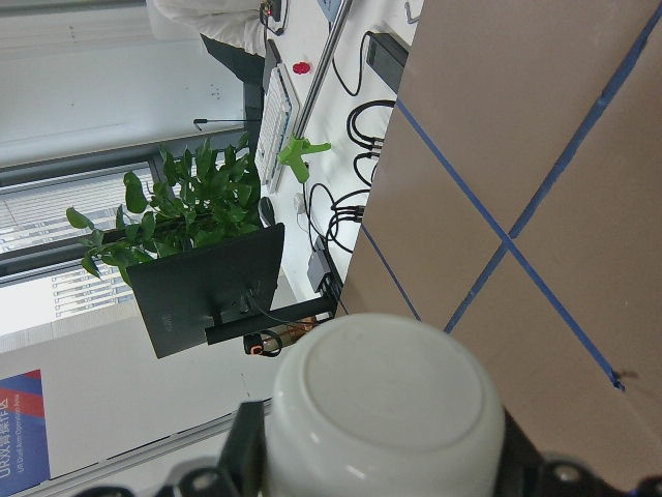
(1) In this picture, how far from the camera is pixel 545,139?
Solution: 414 millimeters or so.
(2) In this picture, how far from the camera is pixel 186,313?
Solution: 1102 millimeters or so.
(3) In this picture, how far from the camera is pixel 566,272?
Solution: 429 millimeters or so.
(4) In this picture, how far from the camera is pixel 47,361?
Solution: 2393 millimeters or so.
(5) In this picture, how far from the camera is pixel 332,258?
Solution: 1152 millimeters or so.
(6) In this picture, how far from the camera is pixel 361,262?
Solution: 836 millimeters or so.
